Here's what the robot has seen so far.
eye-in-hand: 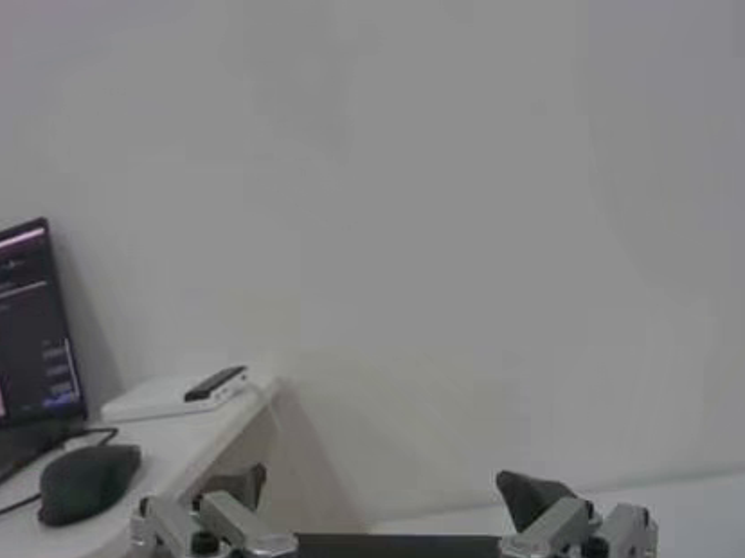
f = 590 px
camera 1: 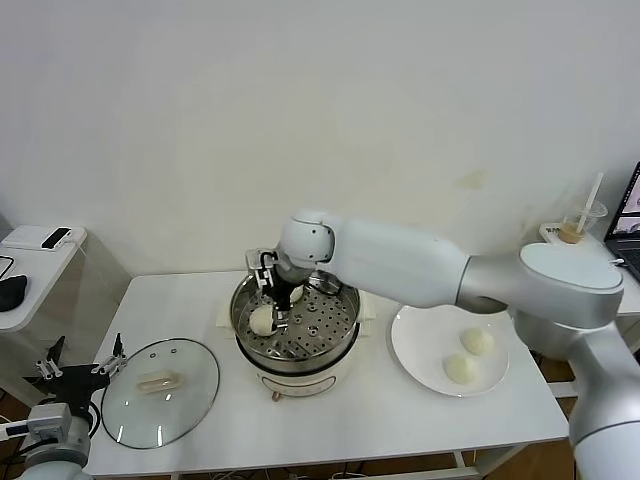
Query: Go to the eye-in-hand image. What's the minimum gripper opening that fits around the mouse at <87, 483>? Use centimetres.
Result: 8.1 cm
